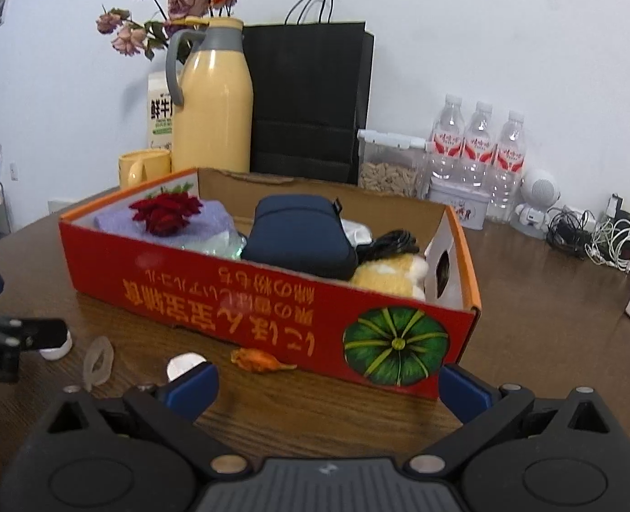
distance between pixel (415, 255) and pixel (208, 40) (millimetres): 470
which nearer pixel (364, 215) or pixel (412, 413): pixel (412, 413)
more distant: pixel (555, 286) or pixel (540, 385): pixel (555, 286)
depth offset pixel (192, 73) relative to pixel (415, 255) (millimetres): 200
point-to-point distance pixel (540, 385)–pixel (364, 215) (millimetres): 261
